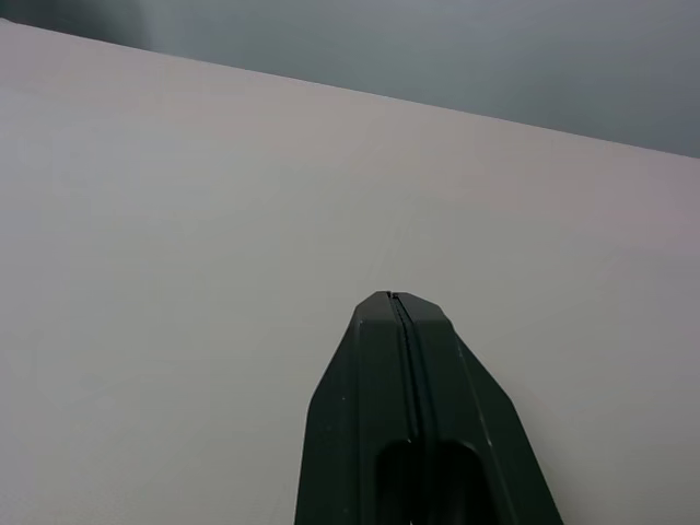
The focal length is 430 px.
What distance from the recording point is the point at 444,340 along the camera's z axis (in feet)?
0.233

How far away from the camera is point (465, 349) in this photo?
0.071m

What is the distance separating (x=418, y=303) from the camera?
85 millimetres
